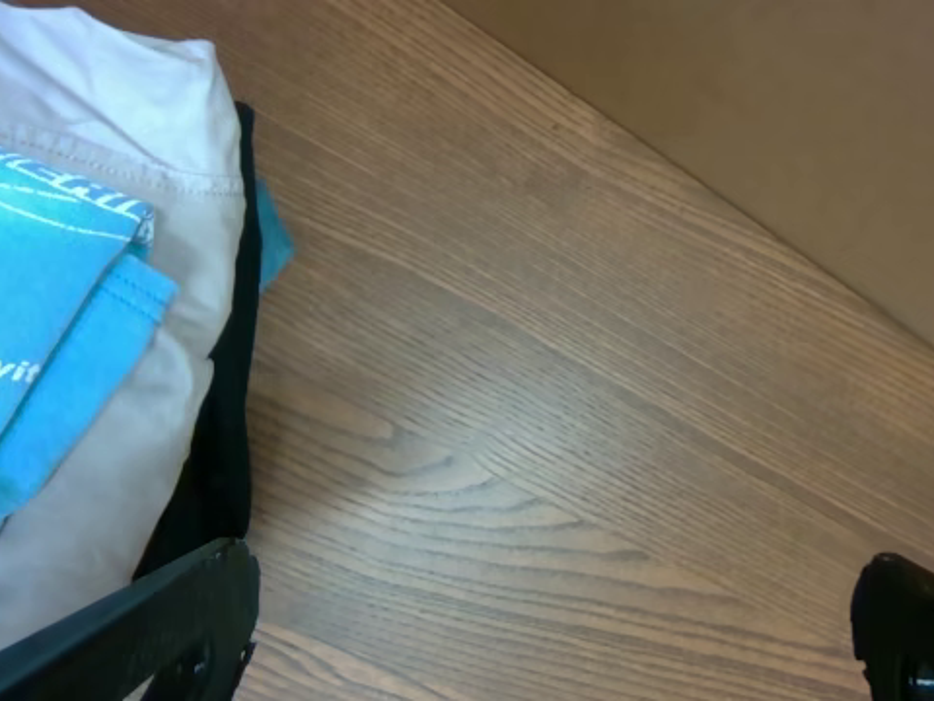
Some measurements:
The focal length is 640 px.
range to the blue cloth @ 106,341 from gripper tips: 19.6 cm.
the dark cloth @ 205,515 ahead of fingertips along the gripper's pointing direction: 15.0 cm.
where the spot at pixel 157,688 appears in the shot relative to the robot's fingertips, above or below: Below.
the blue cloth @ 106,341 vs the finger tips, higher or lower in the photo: Higher.
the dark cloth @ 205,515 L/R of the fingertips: Left.
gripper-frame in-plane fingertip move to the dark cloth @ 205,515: Left by 15.9 cm; down by 11.8 cm.
